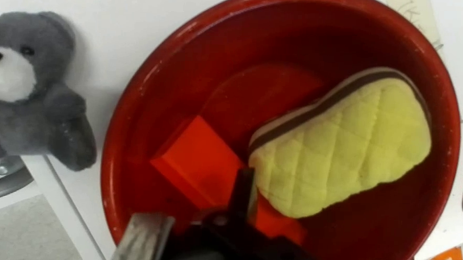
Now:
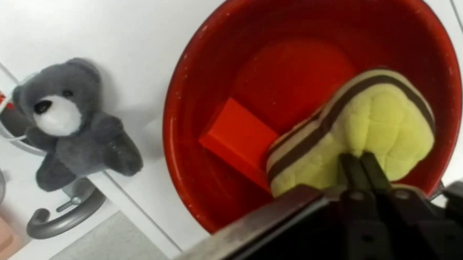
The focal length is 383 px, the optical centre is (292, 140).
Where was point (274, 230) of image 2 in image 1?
on the gripper
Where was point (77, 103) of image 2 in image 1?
[35, 66]
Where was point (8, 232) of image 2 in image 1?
out of view
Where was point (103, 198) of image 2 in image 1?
[33, 179]
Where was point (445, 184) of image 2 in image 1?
[417, 258]
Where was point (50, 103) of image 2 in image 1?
[0, 56]
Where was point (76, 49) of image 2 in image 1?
[56, 2]
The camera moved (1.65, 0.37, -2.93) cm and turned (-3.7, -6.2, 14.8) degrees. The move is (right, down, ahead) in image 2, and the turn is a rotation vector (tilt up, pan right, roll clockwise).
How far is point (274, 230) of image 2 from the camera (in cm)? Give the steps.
In image 1: it moves with the camera, so can't triangulate
Depth ≈ 10.7 cm
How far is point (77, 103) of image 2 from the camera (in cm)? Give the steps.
In image 1: (35, 66)
Lens distortion: small
With the camera's turn undone = (35, 66) rotated by (3.7, 6.2, -14.8) degrees = (76, 106)
Shift in y = 106 - 103 = 3 px, too small to triangulate
Depth ≈ 18.2 cm
